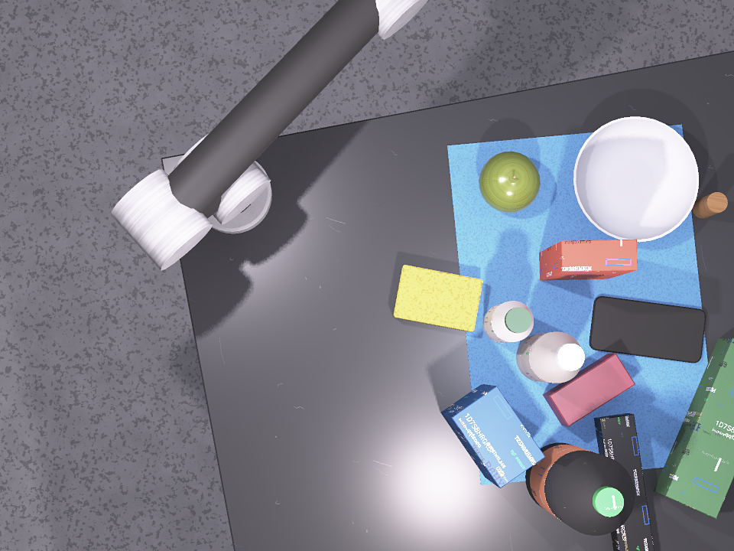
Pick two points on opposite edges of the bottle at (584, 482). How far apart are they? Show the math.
Real size ≈ 8.4 cm
Endpoints: (560, 520), (602, 455)
Size in the image = sqrt((602 - 560)^2 + (520 - 455)^2) = 77 px
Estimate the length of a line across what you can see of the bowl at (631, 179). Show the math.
Real size ≈ 15.6 cm
Endpoints: (573, 179), (698, 179)
Size in the image = 698 - 573 = 125 px
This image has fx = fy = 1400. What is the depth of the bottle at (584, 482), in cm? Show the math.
Depth = focal length * real size / size in the image = 1400 * 8.4 / 77 = 152.7 cm
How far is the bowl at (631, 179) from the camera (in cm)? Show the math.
Depth = focal length * real size / size in the image = 1400 * 15.6 / 125 = 174.7 cm
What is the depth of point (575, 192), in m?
1.742
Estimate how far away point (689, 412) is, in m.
1.760
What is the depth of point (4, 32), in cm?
241.4
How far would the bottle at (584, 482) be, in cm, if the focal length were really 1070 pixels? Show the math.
Depth = focal length * real size / size in the image = 1070 * 8.4 / 77 = 116.7 cm
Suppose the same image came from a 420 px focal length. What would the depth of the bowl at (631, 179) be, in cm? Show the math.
Depth = focal length * real size / size in the image = 420 * 15.6 / 125 = 52.4 cm
